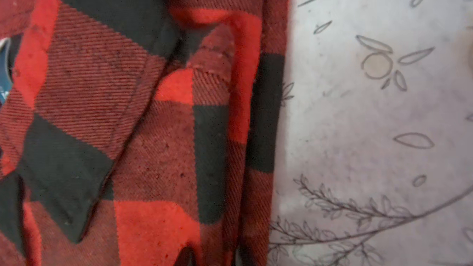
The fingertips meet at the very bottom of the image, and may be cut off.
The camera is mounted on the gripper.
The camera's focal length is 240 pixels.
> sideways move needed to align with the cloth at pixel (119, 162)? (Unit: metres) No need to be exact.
left by 0.04
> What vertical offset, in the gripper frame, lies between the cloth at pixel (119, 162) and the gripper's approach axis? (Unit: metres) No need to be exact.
up by 0.03
